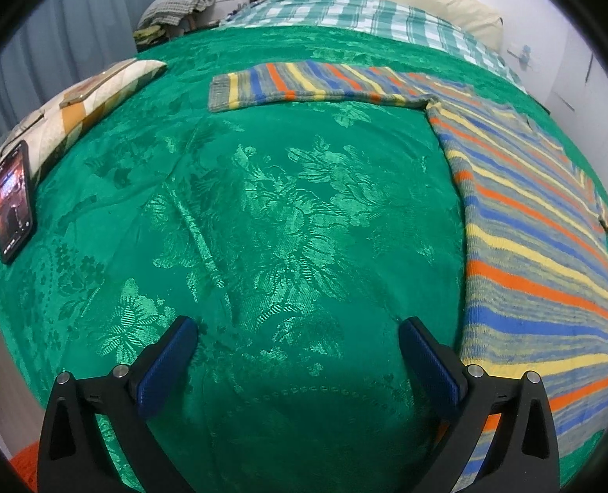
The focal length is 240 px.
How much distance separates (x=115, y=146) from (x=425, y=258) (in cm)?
26.8

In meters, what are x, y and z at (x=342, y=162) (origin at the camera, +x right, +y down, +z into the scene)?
(0.025, -0.054, 0.147)

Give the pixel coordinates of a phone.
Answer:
[13,202]

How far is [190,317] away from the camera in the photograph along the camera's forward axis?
0.094m

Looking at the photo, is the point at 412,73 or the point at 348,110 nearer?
the point at 348,110

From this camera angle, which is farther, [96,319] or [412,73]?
[412,73]

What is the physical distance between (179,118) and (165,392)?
219 millimetres

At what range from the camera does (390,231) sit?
122 mm

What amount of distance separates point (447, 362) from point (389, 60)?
44.7cm

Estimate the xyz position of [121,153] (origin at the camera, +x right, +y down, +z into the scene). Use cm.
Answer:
(-15.9, -8.2, 15.4)

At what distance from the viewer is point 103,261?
102mm

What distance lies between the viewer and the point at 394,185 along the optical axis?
139mm

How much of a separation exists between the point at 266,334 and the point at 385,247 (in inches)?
2.79

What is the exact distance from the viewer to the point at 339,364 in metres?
0.088

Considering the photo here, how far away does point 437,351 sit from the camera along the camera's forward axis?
0.073 m

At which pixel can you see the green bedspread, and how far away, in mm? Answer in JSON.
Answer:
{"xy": [261, 209], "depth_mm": 124}

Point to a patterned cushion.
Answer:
(90, 96)

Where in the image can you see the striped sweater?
[535, 241]

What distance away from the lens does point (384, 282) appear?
0.351 ft

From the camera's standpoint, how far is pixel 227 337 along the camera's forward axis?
0.299 ft

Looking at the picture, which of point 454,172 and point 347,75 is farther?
point 347,75
